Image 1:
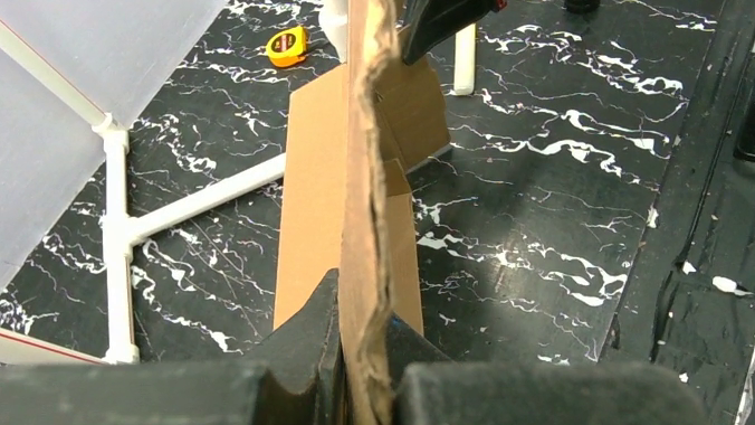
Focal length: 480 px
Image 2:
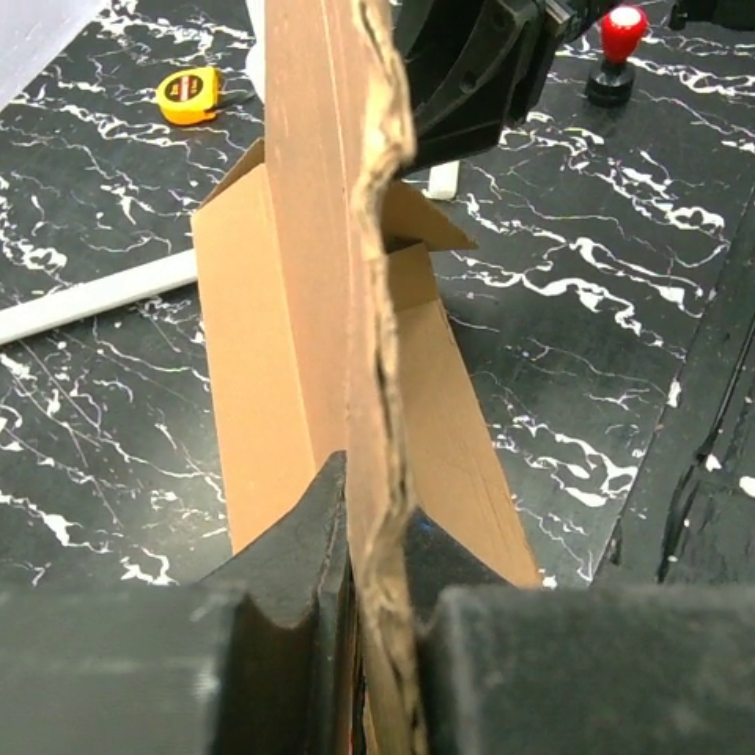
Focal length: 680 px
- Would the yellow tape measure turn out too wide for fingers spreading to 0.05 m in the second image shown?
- yes
